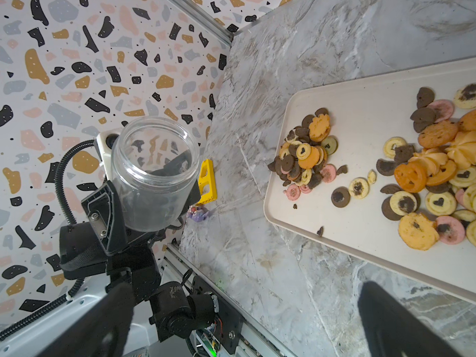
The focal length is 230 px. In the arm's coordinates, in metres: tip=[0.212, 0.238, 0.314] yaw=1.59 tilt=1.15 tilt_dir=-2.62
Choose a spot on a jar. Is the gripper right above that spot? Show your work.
Jar: pixel (154, 172)
Going straight down, the gripper lands at: (433, 291)
Gap right in the picture ≈ -0.131 m
Gap up in the picture ≈ 0.094 m
Picture right, in the arm's axes = (cos(yaw), sin(yaw)) = (cos(1.59), sin(1.59)) = (-0.019, 1.000)
Picture up, in the arm's axes = (-sin(yaw), cos(yaw)) = (-1.000, -0.019)
Move = gap right * picture right + gap up * picture up = -0.131 * (-0.019, 1.000) + 0.094 * (-1.000, -0.019) = (-0.092, -0.133) m
Goal = tip + move = (0.212, 0.238) + (-0.092, -0.133) = (0.120, 0.105) m
Distance to move = sqrt((-0.092)^2 + (-0.133)^2) = 0.162 m
Lined up (within 0.02 m)? 0.162 >= 0.02, so no
